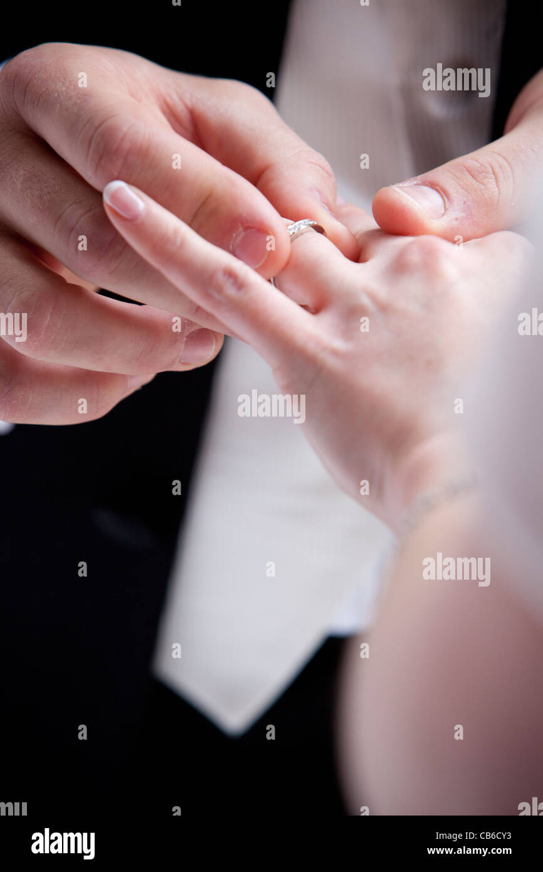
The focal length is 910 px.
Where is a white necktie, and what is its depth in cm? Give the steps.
Location: (245, 552)
Edges: (238, 731), (266, 364)
Size in pixels = √((266 − 238)² + (731 − 364)²) = 368 px
Real size ≈ 15.3 cm
Depth = focal length × real size / size in pixels = 910 × 15.3 / 368 = 37.8 cm
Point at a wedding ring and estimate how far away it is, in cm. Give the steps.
Location: (299, 231)
Edges: (269, 280), (310, 218)
Size in pixels = √((310 − 269)² + (280 − 218)²) = 74 px
Real size ≈ 1.8 cm
Depth = focal length × real size / size in pixels = 910 × 1.8 / 74 = 22.1 cm
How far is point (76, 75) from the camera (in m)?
0.220
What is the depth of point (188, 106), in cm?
24.8
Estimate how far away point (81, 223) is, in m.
0.212
